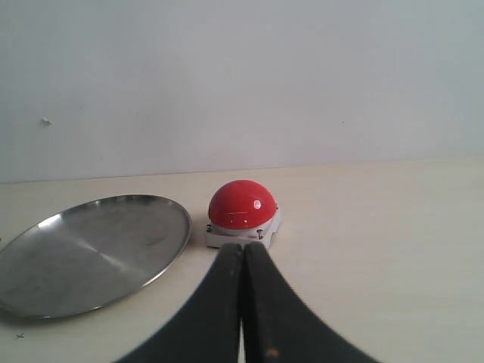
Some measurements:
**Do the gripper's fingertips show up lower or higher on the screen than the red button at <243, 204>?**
lower

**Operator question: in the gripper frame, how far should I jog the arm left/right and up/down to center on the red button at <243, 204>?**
6 mm to the right, 135 mm down

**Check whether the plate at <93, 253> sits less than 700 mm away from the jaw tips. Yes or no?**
yes

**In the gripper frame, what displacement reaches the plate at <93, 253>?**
195 mm to the left, 215 mm down, 334 mm forward

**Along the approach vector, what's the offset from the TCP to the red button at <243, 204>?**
318 mm

